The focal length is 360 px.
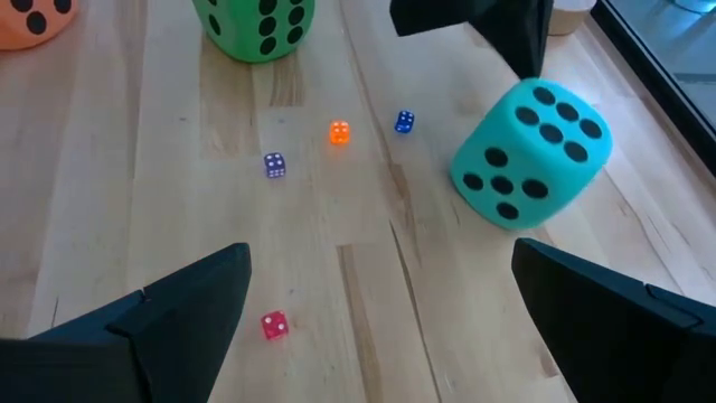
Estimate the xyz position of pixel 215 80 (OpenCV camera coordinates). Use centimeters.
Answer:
(-11.9, -10.2, 30.7)

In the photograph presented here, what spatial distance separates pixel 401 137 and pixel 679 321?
0.870 feet

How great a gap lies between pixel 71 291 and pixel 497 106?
28.8 cm

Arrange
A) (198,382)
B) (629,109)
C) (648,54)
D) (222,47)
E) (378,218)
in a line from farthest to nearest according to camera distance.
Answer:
1. (648,54)
2. (629,109)
3. (222,47)
4. (378,218)
5. (198,382)

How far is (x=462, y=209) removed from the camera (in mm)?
291

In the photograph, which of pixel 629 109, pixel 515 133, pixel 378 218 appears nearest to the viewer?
pixel 515 133

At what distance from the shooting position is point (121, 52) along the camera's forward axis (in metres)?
0.302

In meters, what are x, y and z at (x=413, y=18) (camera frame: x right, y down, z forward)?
(0.034, -0.108, 0.215)

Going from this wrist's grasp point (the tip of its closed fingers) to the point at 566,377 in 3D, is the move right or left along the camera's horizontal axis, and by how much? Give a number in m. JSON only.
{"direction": "right", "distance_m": 0.040}

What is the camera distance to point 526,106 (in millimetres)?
237

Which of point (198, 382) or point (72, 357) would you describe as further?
point (198, 382)

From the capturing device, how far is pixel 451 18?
19.7 cm

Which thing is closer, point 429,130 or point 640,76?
point 429,130

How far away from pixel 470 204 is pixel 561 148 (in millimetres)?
83

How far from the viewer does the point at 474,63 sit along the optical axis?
38.7cm

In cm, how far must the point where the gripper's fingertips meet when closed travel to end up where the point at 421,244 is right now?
16.5

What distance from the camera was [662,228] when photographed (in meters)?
0.323

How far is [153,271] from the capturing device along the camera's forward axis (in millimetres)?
224

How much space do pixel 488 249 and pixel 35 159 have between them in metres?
0.327

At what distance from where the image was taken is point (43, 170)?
240 mm

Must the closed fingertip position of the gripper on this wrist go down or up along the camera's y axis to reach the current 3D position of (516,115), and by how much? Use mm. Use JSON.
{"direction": "up", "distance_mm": 73}

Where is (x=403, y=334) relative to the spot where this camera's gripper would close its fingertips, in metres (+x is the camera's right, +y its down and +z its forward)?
(0.020, 0.068, 0.126)

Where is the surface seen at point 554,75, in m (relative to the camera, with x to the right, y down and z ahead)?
(0.221, -0.139, 0.403)

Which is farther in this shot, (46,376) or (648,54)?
(648,54)

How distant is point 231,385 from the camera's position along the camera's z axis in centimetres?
20.3

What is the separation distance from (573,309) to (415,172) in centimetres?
22.2

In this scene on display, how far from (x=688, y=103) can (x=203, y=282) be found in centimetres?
52.3
